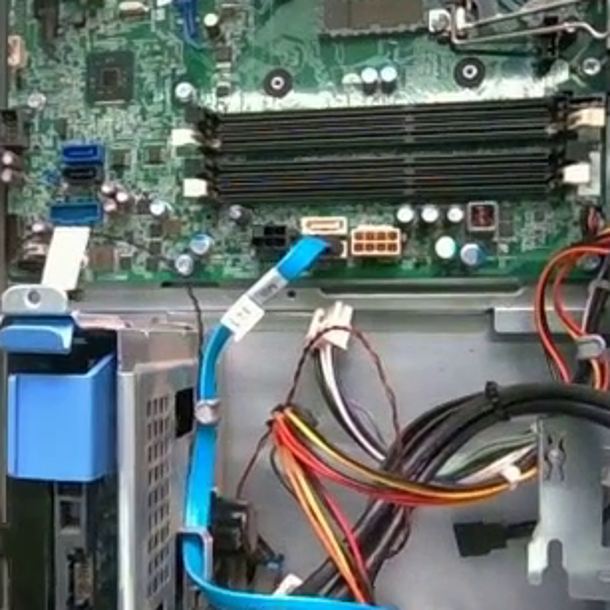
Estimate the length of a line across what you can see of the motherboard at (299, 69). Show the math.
Real size ≈ 24.6 cm
Edge pixels: (8, 69), (609, 69)
Size in pixels = 609 - 8 = 601 px
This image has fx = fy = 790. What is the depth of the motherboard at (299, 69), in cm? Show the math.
Distance from the camera = focal length · real size / size in pixels = 790 · 24.6 / 601 = 32.3 cm
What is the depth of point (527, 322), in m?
0.308
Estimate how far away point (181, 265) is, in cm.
33.1
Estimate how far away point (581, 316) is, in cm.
29.6
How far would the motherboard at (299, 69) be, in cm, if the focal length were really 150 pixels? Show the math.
Distance from the camera = focal length · real size / size in pixels = 150 · 24.6 / 601 = 6.1 cm
